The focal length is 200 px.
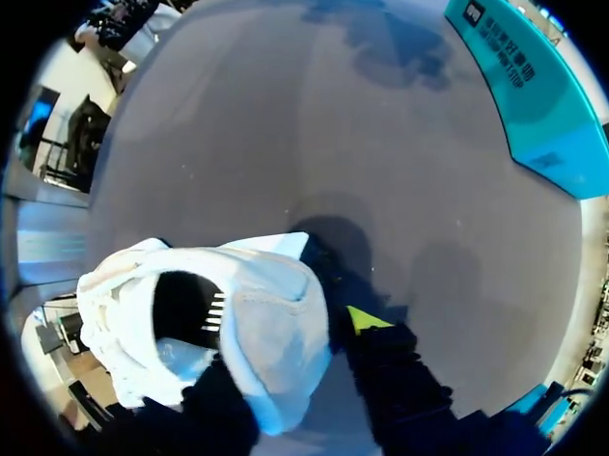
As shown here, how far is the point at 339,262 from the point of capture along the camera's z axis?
5.97 inches

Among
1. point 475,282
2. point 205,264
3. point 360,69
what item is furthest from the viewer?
point 360,69

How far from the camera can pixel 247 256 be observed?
3.53 inches

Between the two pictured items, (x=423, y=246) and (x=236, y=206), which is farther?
(x=236, y=206)

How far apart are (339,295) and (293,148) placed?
0.124 meters

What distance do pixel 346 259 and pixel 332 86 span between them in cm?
16.2

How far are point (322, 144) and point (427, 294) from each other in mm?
154

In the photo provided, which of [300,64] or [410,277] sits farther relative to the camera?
[300,64]

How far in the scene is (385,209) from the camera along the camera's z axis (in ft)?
0.491

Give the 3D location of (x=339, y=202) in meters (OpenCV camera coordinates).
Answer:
(0.027, -0.019, 0.154)

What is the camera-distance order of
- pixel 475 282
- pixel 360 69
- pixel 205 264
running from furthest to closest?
pixel 360 69 → pixel 475 282 → pixel 205 264

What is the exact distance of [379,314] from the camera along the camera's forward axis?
14.6 cm

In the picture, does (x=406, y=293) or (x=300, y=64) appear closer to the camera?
(x=406, y=293)

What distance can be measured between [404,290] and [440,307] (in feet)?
0.138

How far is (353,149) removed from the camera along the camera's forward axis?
15.5 centimetres

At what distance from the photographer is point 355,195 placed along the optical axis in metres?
0.153

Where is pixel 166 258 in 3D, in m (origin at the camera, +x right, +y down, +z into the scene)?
(-0.067, 0.014, 0.081)

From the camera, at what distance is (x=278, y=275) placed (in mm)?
84

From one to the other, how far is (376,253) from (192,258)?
0.126m

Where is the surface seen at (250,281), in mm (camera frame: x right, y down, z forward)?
(-20, 20, 73)

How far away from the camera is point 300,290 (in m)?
0.082

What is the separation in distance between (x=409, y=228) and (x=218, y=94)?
9.23 inches

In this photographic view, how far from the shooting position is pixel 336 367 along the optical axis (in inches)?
5.78
